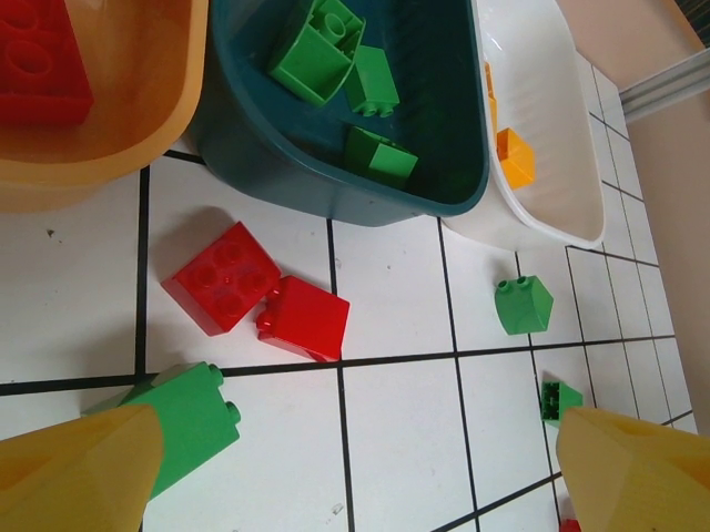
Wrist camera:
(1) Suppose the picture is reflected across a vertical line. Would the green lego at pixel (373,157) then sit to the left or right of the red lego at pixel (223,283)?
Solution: Left.
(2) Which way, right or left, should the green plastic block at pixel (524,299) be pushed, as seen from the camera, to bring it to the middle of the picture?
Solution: Left.
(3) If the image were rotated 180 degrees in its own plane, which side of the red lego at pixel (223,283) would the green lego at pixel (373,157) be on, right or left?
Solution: Left.
